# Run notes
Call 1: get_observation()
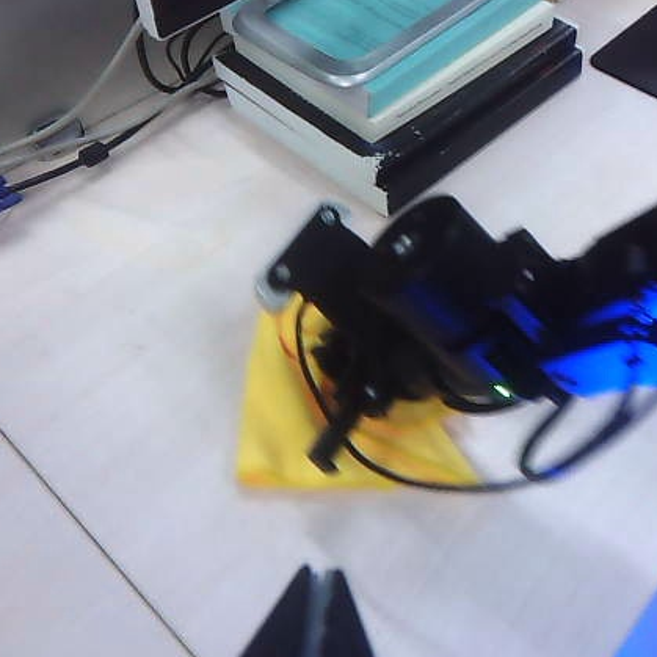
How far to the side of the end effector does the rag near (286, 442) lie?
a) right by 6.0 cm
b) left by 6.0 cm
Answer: b
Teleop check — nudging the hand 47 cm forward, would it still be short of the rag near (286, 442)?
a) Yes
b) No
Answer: b
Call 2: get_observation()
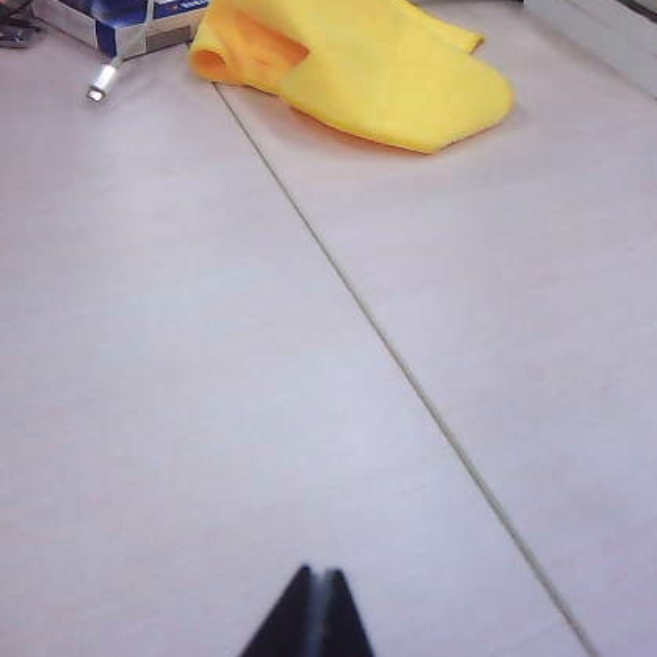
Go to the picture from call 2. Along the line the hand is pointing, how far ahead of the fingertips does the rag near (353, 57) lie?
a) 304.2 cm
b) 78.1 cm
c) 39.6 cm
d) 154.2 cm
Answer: c
